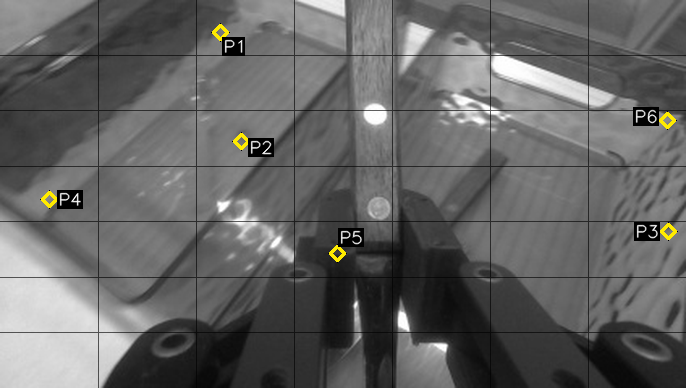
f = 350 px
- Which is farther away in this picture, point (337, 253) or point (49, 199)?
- point (49, 199)
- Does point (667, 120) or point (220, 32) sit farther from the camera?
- point (220, 32)
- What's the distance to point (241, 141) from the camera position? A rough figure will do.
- 272 mm
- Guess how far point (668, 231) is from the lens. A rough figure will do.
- 165 mm
